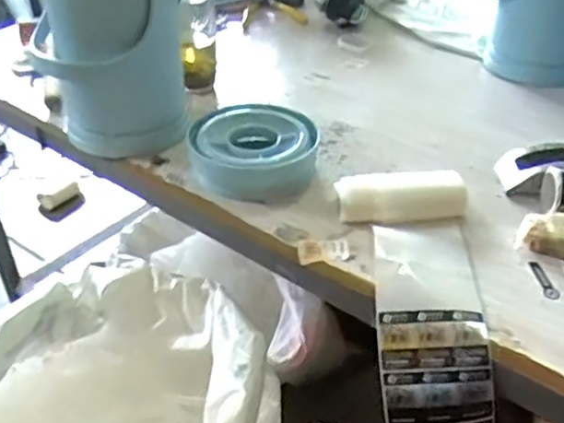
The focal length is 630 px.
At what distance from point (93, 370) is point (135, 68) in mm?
373

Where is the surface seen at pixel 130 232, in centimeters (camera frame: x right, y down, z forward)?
(-26.4, 3.7, 111.4)

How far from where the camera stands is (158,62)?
2.532 feet

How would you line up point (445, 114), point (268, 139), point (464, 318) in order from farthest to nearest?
point (445, 114) → point (268, 139) → point (464, 318)

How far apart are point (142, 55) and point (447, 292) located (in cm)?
44.6

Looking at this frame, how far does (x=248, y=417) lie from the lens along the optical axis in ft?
1.891

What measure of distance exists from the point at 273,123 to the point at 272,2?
54.4cm

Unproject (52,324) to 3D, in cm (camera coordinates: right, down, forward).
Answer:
(-24.4, 12.1, 68.7)

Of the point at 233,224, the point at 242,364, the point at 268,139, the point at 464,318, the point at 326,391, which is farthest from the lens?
the point at 326,391

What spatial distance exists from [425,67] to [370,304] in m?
0.545

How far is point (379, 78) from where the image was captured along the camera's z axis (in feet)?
3.298

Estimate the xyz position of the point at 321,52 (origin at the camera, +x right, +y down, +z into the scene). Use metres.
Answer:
(0.070, -0.282, 1.119)

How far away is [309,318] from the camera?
989 mm

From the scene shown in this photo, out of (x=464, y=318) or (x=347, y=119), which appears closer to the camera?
(x=464, y=318)

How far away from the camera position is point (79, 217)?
1678 millimetres

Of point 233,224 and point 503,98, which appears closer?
point 233,224

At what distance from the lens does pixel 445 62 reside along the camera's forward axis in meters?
1.034

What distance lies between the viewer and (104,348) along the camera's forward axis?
777mm

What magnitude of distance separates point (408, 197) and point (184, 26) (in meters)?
0.533

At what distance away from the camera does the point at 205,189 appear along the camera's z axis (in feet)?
2.439

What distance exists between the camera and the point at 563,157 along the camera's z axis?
0.736 metres

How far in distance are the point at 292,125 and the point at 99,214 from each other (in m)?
0.992

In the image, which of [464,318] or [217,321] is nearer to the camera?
[464,318]
